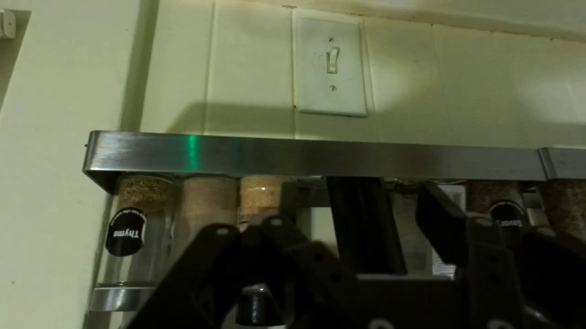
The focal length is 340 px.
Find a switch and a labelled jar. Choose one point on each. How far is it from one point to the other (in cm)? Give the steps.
Switch: pixel (328, 53), depth ≈ 35.0 cm
Labelled jar: pixel (210, 191), depth ≈ 23.3 cm
Offset across the image ≈ 16.4 cm
Depth offset = 35.0 - 23.3 = 11.7 cm
Total distance = sqrt(offset across the image^2 + depth offset^2) = sqrt(16.4^2 + 11.7^2) = 20.1 cm
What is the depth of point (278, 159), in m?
0.208
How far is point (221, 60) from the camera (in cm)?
32.4
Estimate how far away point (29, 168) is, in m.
0.242
